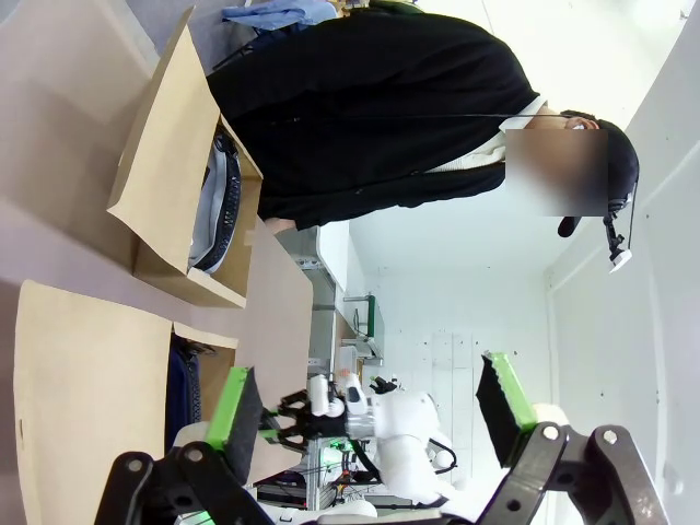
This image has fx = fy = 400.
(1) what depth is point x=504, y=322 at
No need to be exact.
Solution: 3.64 m
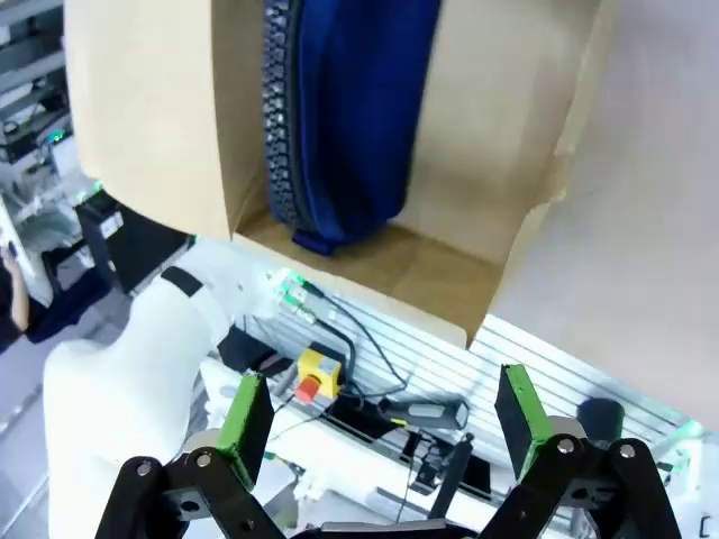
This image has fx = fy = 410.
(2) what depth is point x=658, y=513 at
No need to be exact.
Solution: 0.07 m
